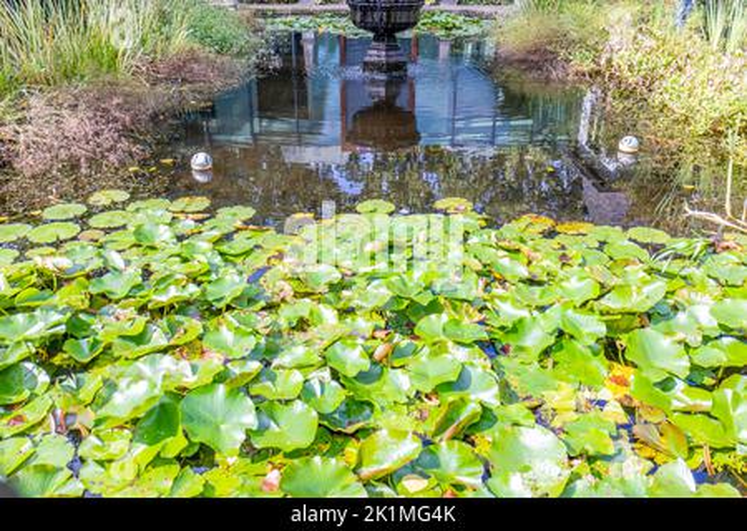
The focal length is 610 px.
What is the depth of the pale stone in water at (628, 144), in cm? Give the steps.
Edge pixels: (617, 144), (639, 144)
Real span ≈ 15.5 cm
Span in pixels = 639 − 617 = 22 px
Distance from the camera = focal length × real span ÷ span in pixels = 610 × 15.5 ÷ 22 = 429.8 cm
